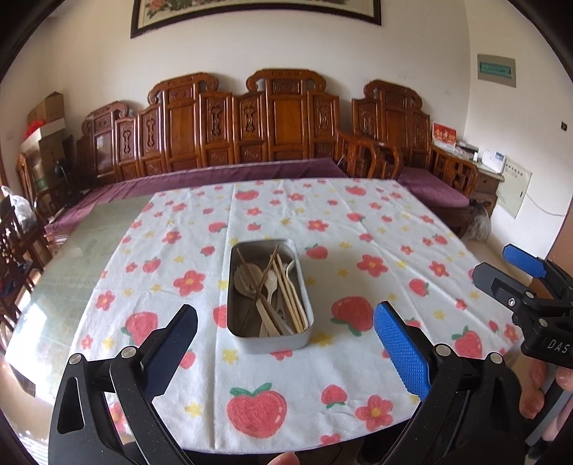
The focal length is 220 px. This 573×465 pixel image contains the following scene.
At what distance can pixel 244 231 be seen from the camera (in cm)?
54.2

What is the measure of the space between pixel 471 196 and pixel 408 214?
0.982 meters

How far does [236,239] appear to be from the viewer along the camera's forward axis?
0.518 metres

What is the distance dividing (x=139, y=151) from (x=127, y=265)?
1224 mm

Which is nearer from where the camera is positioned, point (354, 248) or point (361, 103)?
point (354, 248)

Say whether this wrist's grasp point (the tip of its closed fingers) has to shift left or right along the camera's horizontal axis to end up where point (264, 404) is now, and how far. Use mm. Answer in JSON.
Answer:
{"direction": "left", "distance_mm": 29}

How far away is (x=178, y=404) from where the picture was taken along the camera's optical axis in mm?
219

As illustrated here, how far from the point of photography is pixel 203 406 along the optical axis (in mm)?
224

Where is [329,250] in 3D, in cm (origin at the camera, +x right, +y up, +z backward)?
(9.7, -1.7, -48.5)

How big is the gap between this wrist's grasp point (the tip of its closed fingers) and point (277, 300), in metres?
0.254

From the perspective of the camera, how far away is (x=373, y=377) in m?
0.260

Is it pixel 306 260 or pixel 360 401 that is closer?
pixel 360 401

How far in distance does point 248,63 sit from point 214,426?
1.659 m

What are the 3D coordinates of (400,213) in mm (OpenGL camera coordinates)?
(368, 98, -636)

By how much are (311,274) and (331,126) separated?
1228mm

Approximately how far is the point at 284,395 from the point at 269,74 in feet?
5.062

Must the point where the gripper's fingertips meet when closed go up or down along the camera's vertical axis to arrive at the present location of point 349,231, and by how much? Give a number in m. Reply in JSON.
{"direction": "up", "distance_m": 0.065}

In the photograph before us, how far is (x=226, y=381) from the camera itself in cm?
25.9

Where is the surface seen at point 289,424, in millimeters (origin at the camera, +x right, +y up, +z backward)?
(5, -232, -212)

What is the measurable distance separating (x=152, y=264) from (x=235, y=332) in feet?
0.916

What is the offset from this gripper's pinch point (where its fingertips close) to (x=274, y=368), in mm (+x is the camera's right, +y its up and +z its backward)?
(-16, -144, -149)

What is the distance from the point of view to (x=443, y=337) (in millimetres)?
294

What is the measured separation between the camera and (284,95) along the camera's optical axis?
3.876 ft

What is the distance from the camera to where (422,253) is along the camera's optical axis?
18.82 inches

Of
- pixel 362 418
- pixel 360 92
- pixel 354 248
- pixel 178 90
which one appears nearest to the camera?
pixel 362 418

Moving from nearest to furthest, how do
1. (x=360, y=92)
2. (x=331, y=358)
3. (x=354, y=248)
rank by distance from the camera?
(x=331, y=358)
(x=354, y=248)
(x=360, y=92)

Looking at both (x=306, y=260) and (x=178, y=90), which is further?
(x=178, y=90)
